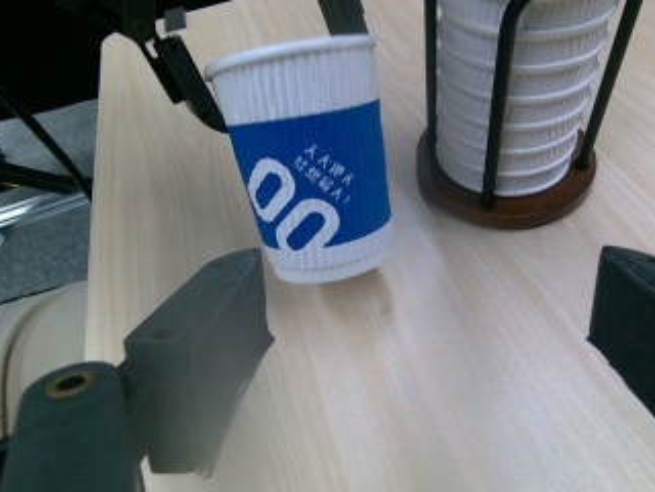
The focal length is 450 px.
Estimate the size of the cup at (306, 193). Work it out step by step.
True size ~ 8.9 cm
Opposite edges: (288, 44), (318, 282)
Size in pixels = sqrt((318 - 288)**2 + (282 - 44)**2) = 240 px
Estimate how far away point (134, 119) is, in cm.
34.9
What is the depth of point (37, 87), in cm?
124.4
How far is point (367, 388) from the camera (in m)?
0.201
